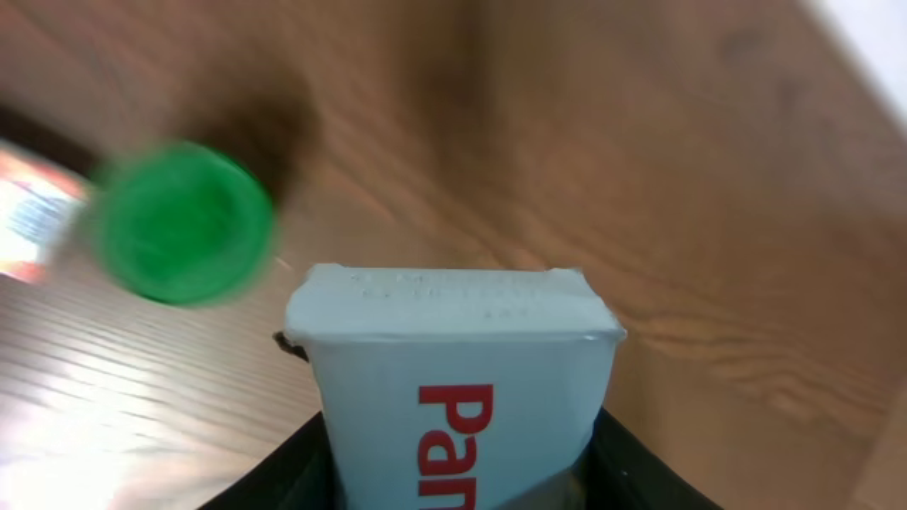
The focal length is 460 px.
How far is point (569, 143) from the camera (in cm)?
32.8
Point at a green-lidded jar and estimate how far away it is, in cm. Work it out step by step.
Position in the image: (184, 211)
Edge pixels: (155, 299), (214, 151)
Span in pixels = √((214 − 155)² + (299 − 151)²) = 159 px
Physical span ≈ 6.2 cm
Depth = focal length × physical span / span in pixels = 460 × 6.2 / 159 = 17.9 cm
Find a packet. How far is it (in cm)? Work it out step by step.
Position in the image: (461, 356)
Edge pixels: (319, 386), (604, 392)
Span in pixels = √((604 − 319)² + (392 − 386)²) = 285 px
Physical span ≈ 4.2 cm
Depth = focal length × physical span / span in pixels = 460 × 4.2 / 285 = 6.8 cm
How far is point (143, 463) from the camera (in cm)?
26.4
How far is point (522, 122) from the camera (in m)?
0.311
